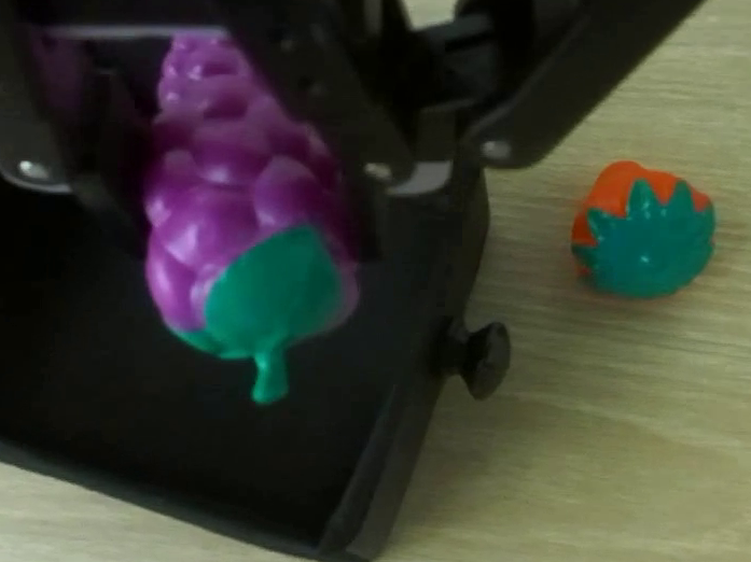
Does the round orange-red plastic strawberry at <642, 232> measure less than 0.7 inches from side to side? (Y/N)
N

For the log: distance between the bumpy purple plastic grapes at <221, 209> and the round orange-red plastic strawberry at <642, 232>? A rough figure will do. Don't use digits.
six inches

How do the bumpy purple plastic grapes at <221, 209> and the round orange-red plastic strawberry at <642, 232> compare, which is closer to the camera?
the bumpy purple plastic grapes

